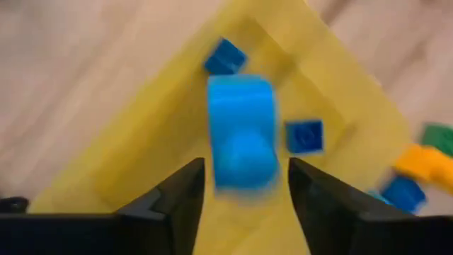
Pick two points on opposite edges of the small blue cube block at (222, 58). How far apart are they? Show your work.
Real size ~ 2.7 cm
Edges: (213, 52), (238, 70)
Size in the image = sqrt((238 - 213)**2 + (70 - 52)**2) = 31 px
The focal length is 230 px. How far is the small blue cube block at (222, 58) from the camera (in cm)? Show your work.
Distance from the camera = focal length * real size / size in the image = 230 * 2.7 / 31 = 20.0 cm
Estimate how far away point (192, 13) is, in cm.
22.0
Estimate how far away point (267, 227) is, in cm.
25.6
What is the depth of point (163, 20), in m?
0.218
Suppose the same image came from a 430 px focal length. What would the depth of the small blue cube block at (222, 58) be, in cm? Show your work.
Distance from the camera = focal length * real size / size in the image = 430 * 2.7 / 31 = 37.5 cm
